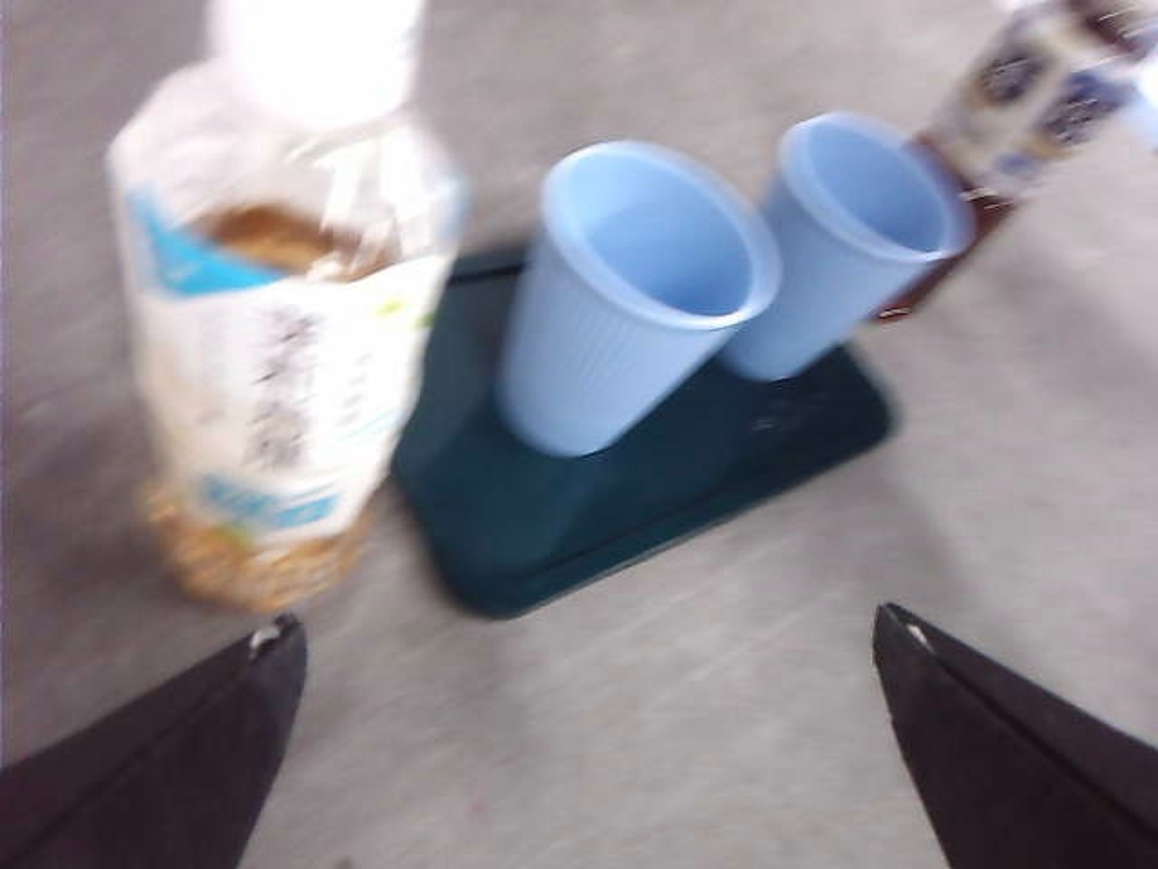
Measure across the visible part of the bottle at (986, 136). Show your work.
Real span ~ 6.2 cm
Edge pixels: (948, 97), (1036, 187)
Span in pixels = sqrt((1036 - 948)**2 + (187 - 97)**2) = 126 px
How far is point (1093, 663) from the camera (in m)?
0.41
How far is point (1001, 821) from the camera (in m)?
0.09
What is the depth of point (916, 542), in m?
0.41
